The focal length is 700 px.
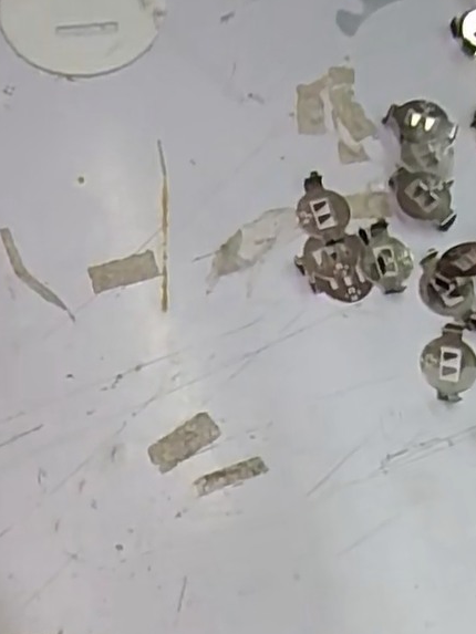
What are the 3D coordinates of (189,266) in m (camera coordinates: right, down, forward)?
(-0.014, -0.015, 0.210)

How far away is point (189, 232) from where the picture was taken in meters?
0.21

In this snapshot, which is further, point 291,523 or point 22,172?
point 22,172

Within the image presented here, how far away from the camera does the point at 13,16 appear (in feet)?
0.79

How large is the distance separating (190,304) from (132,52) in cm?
9.2

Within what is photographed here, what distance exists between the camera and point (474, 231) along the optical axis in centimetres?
21.4

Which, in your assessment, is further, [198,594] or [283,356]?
[283,356]

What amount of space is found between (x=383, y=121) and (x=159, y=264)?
0.09 metres

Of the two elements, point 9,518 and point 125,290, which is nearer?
point 9,518

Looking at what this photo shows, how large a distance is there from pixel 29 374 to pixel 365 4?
0.548 feet

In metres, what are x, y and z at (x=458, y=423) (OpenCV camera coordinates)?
(0.061, 0.030, 0.195)

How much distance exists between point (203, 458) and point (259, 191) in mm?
83

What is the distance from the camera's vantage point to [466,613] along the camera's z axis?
17.8 cm

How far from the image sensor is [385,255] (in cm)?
21.2

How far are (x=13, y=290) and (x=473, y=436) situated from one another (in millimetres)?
138

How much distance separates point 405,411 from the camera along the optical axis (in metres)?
0.20

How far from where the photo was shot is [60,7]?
0.24 metres

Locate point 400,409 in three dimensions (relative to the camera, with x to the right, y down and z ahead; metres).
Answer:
(0.046, 0.026, 0.197)

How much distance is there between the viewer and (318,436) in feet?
0.63

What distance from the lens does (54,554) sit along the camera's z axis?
178 mm
